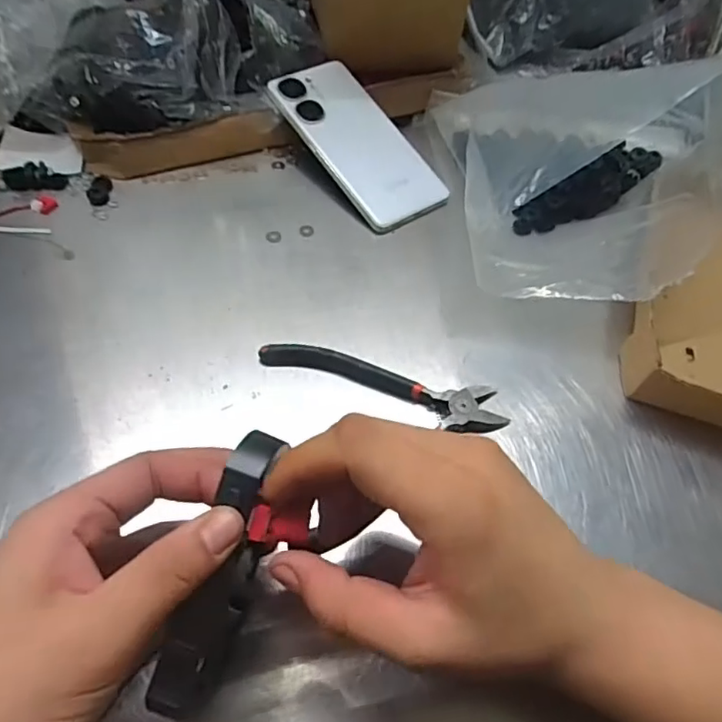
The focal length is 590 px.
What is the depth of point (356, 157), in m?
0.464
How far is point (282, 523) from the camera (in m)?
0.222
